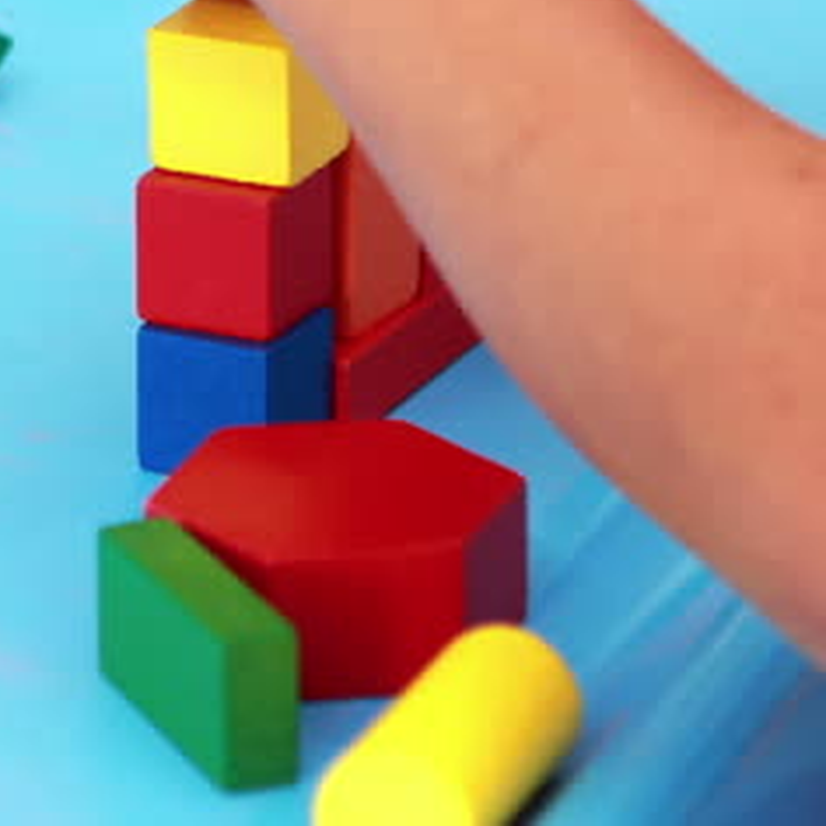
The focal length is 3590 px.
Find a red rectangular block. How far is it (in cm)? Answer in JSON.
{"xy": [372, 246], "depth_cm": 64.8}
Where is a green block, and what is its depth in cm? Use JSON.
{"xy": [201, 652], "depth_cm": 54.9}
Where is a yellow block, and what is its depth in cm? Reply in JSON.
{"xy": [236, 99], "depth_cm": 61.3}
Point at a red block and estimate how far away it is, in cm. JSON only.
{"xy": [358, 540], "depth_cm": 57.3}
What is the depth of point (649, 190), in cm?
52.8
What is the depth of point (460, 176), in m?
0.533
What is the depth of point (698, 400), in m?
0.518
